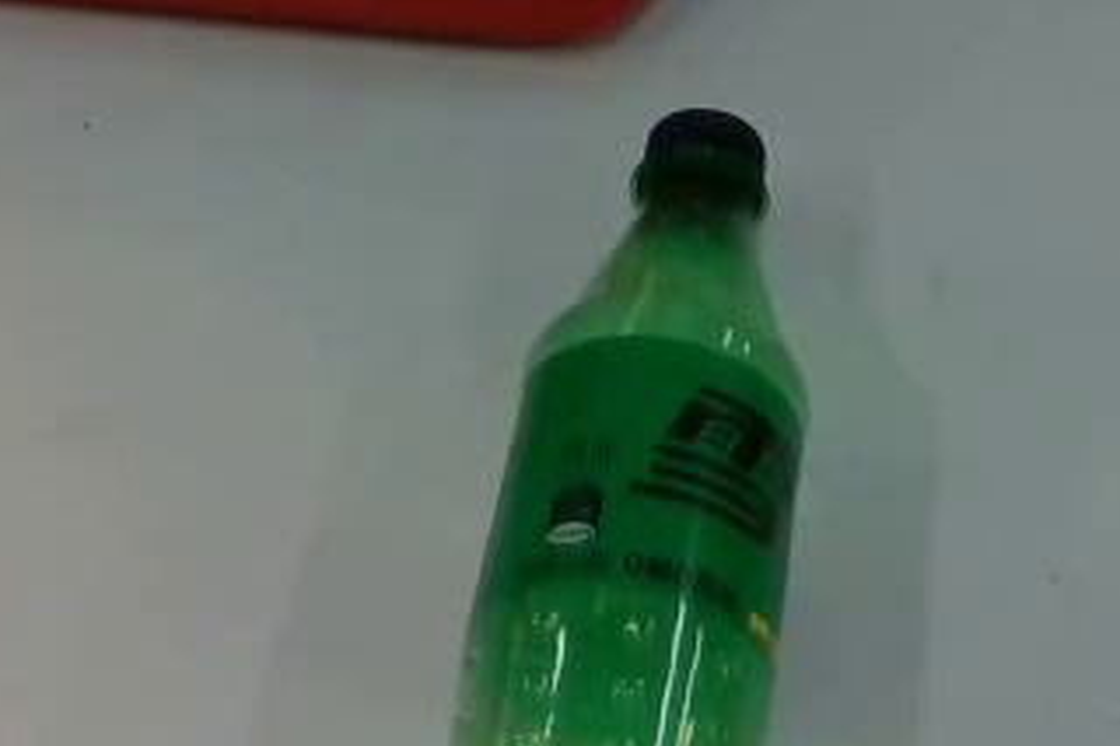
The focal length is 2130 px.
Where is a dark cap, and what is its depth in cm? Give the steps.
Position in the image: (712, 152)
Edges: (645, 151), (763, 166)
Size in the image = √((763 − 645)² + (166 − 151)²) = 119 px
True size ≈ 2.7 cm
Depth = focal length × true size ÷ size in the image = 2130 × 2.7 ÷ 119 = 48.3 cm
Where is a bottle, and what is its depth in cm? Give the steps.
Position in the image: (635, 572)
Edges: (476, 594), (778, 626)
Size in the image = √((778 − 476)² + (626 − 594)²) = 304 px
True size ≈ 5.8 cm
Depth = focal length × true size ÷ size in the image = 2130 × 5.8 ÷ 304 = 40.6 cm
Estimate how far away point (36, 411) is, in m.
0.49
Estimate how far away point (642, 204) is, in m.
0.49
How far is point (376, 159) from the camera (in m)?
0.54
